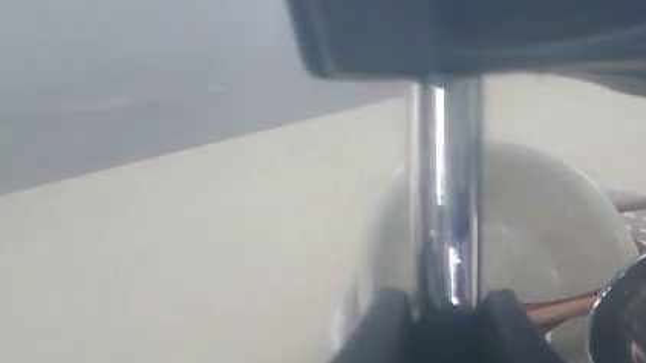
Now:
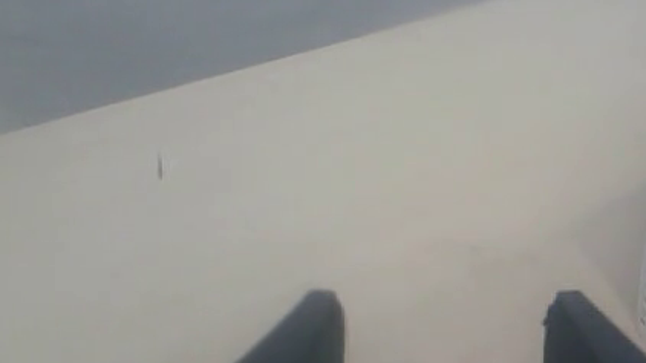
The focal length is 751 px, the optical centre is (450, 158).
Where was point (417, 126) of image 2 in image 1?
[148, 264]
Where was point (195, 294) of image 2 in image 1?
out of view
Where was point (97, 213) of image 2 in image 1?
out of view
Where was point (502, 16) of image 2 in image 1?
[265, 145]
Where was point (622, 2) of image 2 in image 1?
[386, 132]
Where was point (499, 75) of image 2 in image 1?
[250, 207]
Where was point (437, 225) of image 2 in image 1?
out of view
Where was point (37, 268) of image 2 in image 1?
out of view
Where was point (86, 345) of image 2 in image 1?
out of view
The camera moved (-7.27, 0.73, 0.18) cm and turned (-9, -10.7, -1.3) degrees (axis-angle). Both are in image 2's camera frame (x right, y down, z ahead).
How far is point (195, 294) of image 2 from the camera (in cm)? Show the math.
Match in image 1: out of view, so can't triangulate
Depth ≈ 38.3 cm
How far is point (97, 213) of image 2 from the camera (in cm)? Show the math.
Match in image 1: out of view, so can't triangulate
Depth ≈ 43.1 cm
